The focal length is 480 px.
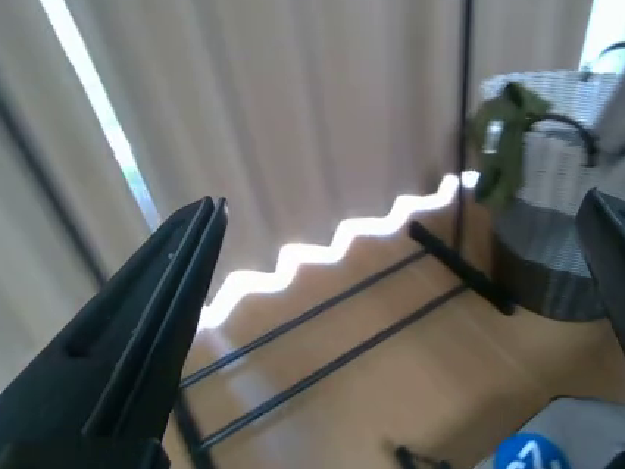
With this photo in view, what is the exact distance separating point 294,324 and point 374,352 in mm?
205

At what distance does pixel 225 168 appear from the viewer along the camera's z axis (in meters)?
1.051

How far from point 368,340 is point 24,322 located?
728mm

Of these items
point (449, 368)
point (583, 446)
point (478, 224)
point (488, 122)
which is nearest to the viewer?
point (583, 446)

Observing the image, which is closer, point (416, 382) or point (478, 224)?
point (416, 382)

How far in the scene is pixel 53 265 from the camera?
1.010m

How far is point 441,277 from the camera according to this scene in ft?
3.915

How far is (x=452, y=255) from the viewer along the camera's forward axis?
3.941 feet

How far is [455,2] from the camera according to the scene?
3.594 feet

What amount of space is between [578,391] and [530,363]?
0.346 ft

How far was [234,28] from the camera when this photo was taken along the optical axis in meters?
0.918

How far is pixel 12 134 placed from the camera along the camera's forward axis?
57.5cm

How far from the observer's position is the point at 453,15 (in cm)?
111.0

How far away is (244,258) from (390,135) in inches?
18.81

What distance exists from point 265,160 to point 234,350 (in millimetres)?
437

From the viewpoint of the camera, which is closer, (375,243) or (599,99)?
(599,99)

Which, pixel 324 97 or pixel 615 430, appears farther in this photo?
pixel 324 97

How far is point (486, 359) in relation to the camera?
1.003 meters

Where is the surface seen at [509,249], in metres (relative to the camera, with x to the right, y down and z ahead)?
(0.431, 0.032, 1.021)

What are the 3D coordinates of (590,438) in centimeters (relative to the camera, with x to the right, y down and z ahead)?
(36.6, 27.1, 60.1)

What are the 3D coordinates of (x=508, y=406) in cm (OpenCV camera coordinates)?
(38.4, 33.9, 91.6)

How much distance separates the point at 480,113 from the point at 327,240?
56.8 cm

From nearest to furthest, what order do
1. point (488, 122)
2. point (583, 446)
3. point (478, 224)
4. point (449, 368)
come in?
point (583, 446) < point (488, 122) < point (449, 368) < point (478, 224)
